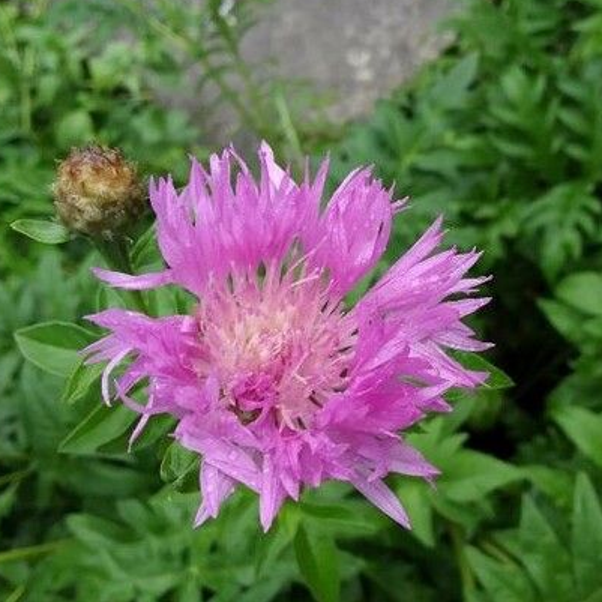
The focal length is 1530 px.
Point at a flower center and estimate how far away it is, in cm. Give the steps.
Pixel: (276, 346)
Edge pixels: (234, 279), (316, 410)
Size in pixels = √((316 − 234)² + (410 − 279)²) = 155 px
Actual size ≈ 2.3 cm
Distance = focal length × actual size / size in pixels = 1530 × 2.3 / 155 = 22.7 cm
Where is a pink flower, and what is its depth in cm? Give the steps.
Pixel: (291, 334)
Edge pixels: (96, 270), (448, 409)
Size in pixels = √((448 − 96)² + (409 − 270)²) = 378 px
Actual size ≈ 5.6 cm
Distance = focal length × actual size / size in pixels = 1530 × 5.6 / 378 = 22.7 cm
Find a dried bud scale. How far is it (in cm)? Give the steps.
Pixel: (98, 192)
Edge pixels: (71, 152), (125, 231)
Size in pixels = √((125 − 71)² + (231 − 152)²) = 96 px
Actual size ≈ 1.4 cm
Distance = focal length × actual size / size in pixels = 1530 × 1.4 / 96 = 22.3 cm
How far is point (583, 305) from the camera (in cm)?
34.0
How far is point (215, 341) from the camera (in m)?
0.228
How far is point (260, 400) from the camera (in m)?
0.227
